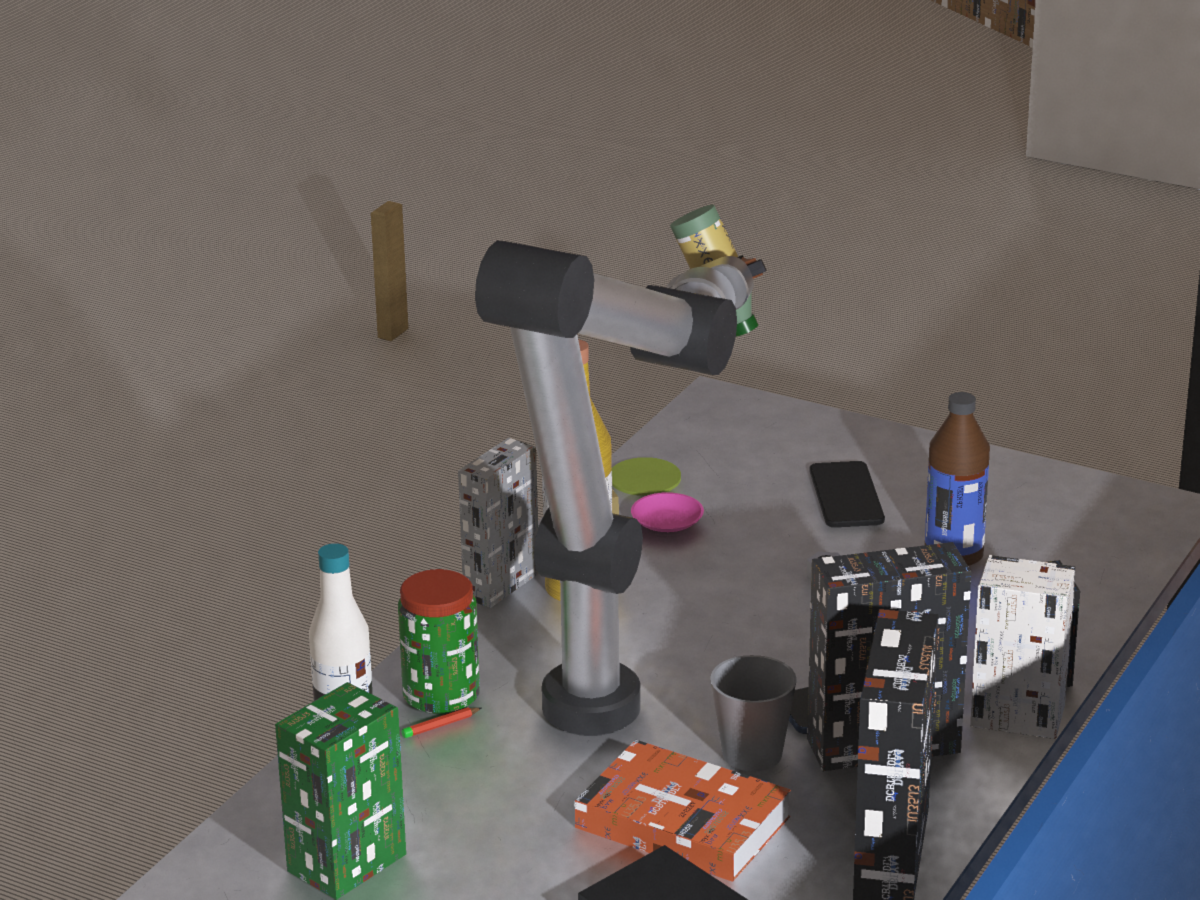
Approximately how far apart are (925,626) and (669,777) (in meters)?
0.31

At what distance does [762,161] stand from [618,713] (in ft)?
11.49

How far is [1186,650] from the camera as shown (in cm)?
275.9

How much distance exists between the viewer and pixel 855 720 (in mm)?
2859

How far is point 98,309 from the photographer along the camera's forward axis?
5.69m

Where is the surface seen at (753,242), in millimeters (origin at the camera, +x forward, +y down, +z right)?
(5928, -430, 318)

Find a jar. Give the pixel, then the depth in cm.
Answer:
[438,641], 293.1 cm

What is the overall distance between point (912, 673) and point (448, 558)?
2.27 m

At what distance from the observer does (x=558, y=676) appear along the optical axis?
297.7 cm

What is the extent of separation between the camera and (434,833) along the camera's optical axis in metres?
2.80

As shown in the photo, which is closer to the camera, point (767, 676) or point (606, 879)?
point (606, 879)

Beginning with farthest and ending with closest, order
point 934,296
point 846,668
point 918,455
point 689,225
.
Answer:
point 934,296 → point 918,455 → point 689,225 → point 846,668

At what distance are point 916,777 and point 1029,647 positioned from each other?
31.9cm

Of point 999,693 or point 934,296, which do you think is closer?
point 999,693

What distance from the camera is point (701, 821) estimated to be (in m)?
2.76

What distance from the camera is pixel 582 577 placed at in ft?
9.39

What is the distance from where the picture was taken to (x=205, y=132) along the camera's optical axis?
6490mm

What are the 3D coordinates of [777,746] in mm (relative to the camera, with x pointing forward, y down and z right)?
(2877, 298, 179)
